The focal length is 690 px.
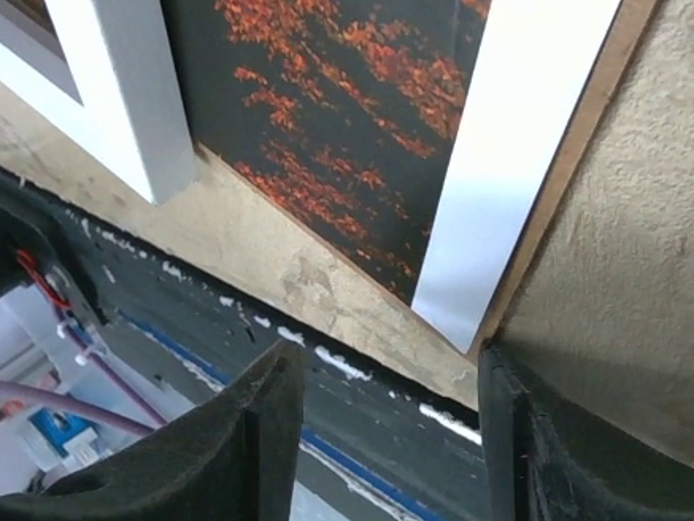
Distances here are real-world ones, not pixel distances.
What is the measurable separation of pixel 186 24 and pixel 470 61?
0.245ft

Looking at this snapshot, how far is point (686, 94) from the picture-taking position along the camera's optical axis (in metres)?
0.08

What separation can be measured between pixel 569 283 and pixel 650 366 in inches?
0.79

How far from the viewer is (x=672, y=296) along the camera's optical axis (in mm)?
103

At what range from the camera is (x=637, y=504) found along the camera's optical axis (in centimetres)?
5.9

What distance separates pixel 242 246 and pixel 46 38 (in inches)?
3.07

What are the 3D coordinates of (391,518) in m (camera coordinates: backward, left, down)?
(-0.250, -0.017, 0.095)

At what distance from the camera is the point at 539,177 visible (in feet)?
0.34

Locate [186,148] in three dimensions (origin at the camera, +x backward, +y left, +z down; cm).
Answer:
(-18.1, 4.1, -2.8)

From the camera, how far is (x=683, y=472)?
0.07 m

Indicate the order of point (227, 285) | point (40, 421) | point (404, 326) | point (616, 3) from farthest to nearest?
point (40, 421)
point (227, 285)
point (404, 326)
point (616, 3)

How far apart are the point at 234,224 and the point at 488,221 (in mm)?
106

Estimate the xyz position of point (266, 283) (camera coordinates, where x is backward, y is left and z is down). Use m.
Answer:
(-0.217, 0.025, 0.007)

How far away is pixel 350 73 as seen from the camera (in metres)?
0.12

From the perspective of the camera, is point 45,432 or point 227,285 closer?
point 227,285

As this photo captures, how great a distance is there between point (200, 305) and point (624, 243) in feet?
0.64

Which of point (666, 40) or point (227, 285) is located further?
point (227, 285)

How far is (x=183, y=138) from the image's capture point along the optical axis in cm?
17.8

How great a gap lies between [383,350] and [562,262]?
80 mm

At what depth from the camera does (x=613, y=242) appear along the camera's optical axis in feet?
0.34

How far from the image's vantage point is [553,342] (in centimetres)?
13.1

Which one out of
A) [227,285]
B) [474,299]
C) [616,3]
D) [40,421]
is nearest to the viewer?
[616,3]
